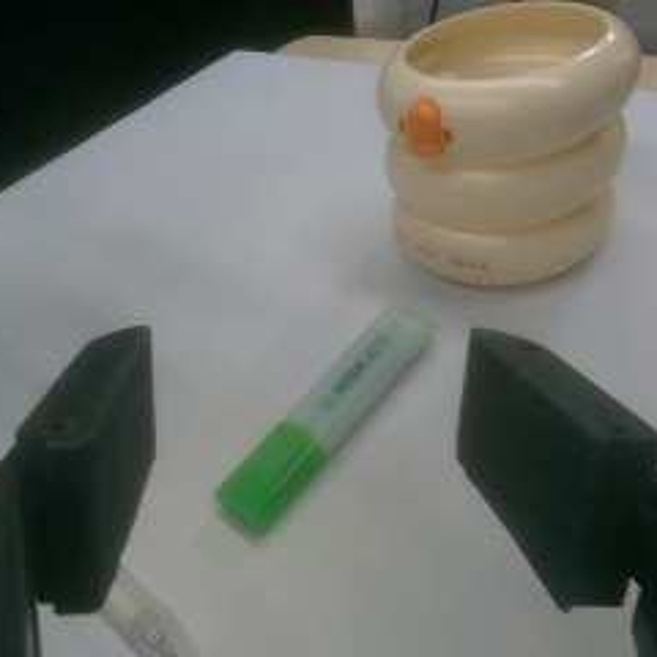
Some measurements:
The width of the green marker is 23 millimetres.
